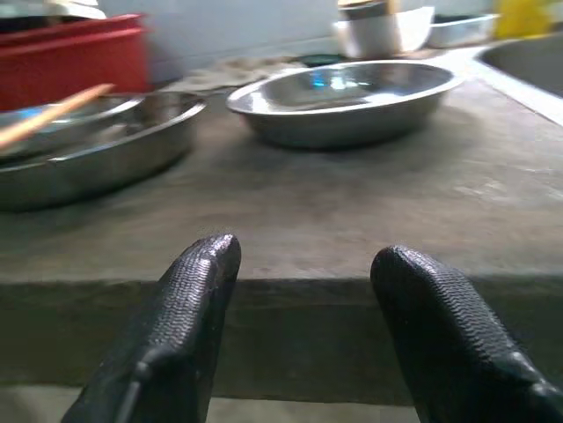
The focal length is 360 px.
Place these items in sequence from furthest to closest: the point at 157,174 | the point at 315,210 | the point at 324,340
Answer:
the point at 157,174
the point at 315,210
the point at 324,340

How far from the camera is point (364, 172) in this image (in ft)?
0.632

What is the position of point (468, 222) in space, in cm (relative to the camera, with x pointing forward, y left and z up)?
(13.9, -7.1, -0.6)

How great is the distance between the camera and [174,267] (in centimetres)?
7.6

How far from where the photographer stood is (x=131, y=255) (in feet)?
0.504

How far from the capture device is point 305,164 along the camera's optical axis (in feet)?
0.704

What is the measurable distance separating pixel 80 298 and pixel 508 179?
195mm

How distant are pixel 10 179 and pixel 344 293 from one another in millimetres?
182

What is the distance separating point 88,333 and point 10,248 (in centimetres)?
6.4

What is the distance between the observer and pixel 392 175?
0.185 meters

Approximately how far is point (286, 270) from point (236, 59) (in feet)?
1.898

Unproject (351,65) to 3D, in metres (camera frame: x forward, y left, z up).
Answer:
(0.307, -0.056, 0.123)

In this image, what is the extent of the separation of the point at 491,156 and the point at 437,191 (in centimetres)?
5.0

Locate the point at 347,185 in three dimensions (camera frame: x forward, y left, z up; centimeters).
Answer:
(18.2, -3.1, 1.2)

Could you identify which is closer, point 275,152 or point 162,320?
point 162,320

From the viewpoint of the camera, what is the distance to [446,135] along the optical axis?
223mm

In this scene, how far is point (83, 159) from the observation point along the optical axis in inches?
7.53

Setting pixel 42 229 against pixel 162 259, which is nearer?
pixel 162 259

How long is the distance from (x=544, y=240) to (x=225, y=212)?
0.130 metres

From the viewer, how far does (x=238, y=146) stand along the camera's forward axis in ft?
0.856

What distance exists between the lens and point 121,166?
209mm

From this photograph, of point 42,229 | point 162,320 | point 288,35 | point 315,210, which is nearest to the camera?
point 162,320
